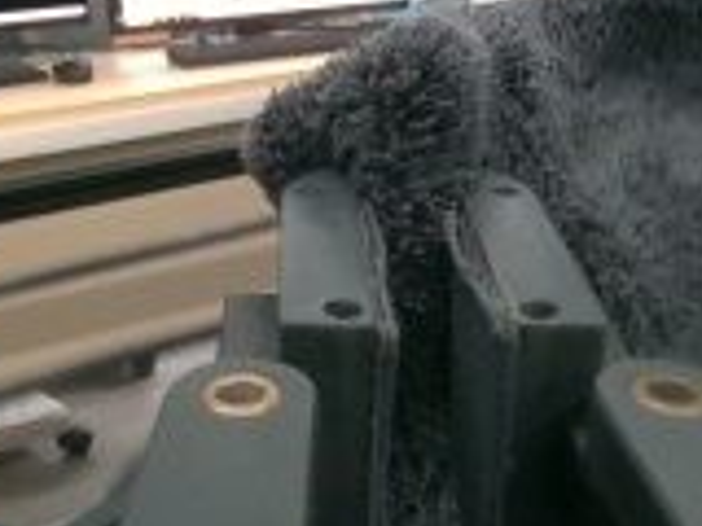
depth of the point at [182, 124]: 1.368 meters
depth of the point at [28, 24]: 1.611 meters
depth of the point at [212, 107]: 1.385 meters
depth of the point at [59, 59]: 1.552 meters
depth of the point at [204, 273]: 1.501 meters
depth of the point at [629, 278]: 0.134 meters
